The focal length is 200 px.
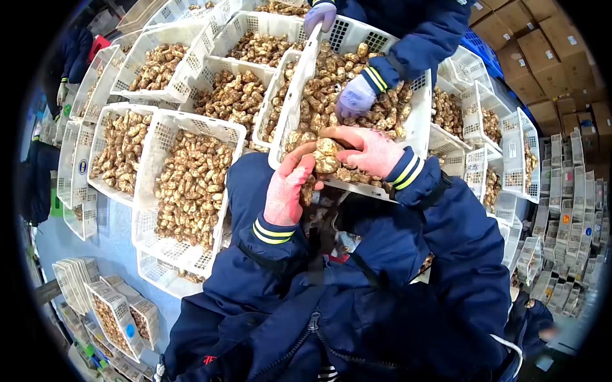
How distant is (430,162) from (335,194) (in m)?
0.659

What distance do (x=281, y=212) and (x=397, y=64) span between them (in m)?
0.400

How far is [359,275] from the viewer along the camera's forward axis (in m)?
0.363

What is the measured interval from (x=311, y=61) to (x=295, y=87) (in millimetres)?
115

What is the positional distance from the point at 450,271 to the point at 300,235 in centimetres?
34.1

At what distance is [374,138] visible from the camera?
264mm

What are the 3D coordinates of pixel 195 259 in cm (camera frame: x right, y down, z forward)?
(-37.6, 22.8, 56.4)

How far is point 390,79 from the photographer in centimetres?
36.9

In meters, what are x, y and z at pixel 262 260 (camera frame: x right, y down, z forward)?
(-0.068, 0.107, 0.289)

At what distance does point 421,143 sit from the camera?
1.401 feet

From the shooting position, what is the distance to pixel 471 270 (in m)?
0.210

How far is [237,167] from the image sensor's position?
1.336 ft

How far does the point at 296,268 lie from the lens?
1.349 ft

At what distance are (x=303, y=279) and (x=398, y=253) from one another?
24.5cm

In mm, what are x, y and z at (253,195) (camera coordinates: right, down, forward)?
(-103, 8, 383)

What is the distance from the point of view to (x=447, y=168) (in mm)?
894

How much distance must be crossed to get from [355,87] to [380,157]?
10.19 inches

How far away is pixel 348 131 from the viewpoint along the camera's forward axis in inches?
11.06
